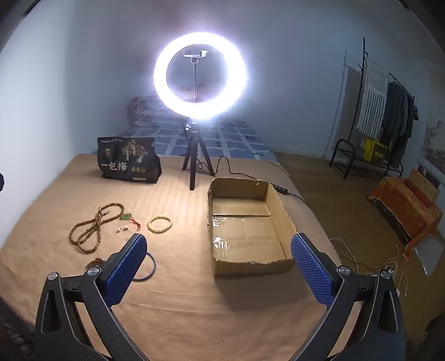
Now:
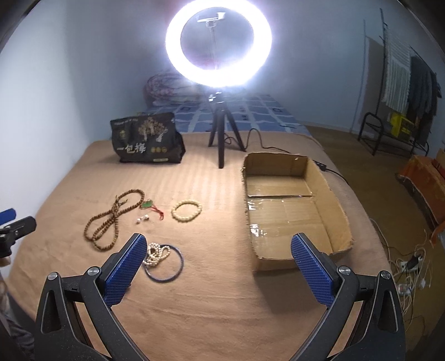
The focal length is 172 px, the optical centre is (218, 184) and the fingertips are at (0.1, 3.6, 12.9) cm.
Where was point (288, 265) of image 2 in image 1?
[244, 271]
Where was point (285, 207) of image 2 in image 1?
[245, 224]
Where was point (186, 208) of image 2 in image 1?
[159, 222]
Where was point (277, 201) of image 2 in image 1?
[238, 219]
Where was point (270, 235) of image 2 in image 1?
[230, 247]
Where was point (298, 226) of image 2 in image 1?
[255, 241]
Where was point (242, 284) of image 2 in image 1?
[204, 285]
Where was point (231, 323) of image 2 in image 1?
[196, 317]
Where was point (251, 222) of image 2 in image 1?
[213, 236]
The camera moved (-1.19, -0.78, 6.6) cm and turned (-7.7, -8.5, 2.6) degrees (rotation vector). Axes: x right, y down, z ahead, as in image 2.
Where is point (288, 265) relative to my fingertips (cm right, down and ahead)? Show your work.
In image 1: (244, 271)
Lens distortion: too large to triangulate
Depth by eye ≈ 20.8 cm
Right of the camera ≈ 9.8 cm
Down from the camera ≈ 11.4 cm
Offset = (right, down, depth) − fingertips = (9.8, 11.4, 20.8) − (0.1, 3.6, 12.9) = (9.7, 7.8, 7.9) cm
Is that point where the fingertips would close? no
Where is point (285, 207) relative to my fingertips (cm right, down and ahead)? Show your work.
In image 1: (245, 224)
Lens distortion: too large to triangulate
Depth by eye ≈ 33.8 cm
Right of the camera ≈ 14.0 cm
Down from the camera ≈ 4.7 cm
Offset = (right, down, depth) − fingertips = (14.0, 4.7, 33.8) − (0.1, 3.6, 12.9) = (13.9, 1.1, 20.9) cm
Is that point where the fingertips would close? no
